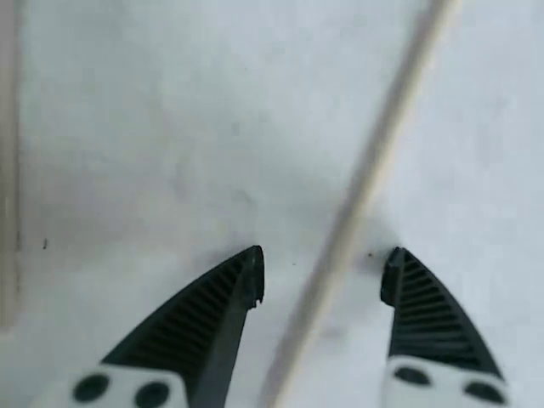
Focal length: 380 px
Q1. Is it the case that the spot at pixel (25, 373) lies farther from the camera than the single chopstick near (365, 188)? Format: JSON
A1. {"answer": true}

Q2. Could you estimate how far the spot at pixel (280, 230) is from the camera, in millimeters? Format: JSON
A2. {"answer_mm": 134}

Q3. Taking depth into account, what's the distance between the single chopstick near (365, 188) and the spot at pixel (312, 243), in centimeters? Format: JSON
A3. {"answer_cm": 2.7}

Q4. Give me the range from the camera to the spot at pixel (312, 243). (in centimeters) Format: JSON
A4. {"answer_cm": 13.6}

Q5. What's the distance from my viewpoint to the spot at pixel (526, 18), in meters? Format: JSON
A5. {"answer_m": 0.106}

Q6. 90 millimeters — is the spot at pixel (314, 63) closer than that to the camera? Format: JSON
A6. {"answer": false}

